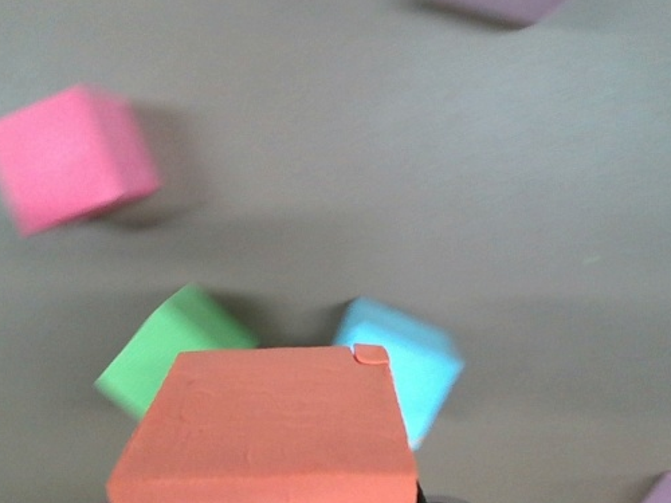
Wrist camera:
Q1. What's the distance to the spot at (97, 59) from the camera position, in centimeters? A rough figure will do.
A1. 32 cm.

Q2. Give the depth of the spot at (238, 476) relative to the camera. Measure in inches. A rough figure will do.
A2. 4 in.

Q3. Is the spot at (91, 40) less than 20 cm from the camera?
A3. No.

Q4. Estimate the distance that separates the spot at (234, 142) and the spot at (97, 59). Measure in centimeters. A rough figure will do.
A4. 10 cm.

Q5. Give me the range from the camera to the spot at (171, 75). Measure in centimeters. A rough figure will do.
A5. 32 cm.

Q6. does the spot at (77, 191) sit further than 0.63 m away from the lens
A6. No.

